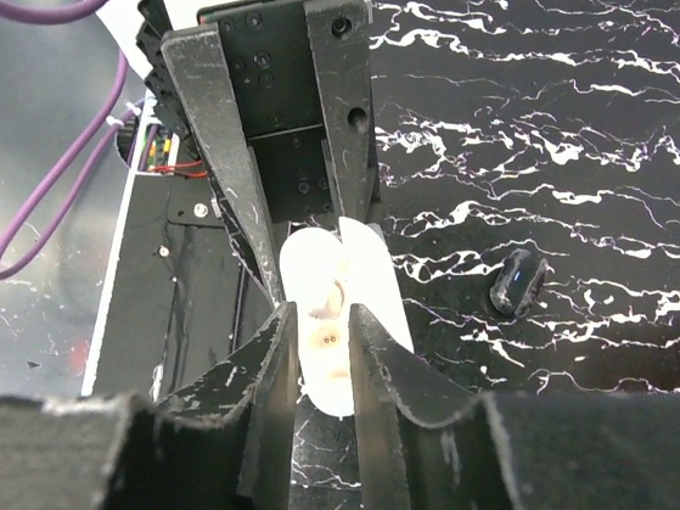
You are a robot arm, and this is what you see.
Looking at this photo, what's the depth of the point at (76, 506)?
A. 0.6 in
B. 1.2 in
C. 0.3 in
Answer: B
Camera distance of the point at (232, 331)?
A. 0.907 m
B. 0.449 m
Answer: B
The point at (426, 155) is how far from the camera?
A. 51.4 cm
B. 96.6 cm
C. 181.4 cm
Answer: A
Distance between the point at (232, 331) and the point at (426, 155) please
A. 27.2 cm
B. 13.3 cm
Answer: A
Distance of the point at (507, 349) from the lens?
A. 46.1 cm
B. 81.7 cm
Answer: A
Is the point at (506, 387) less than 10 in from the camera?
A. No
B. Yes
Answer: A
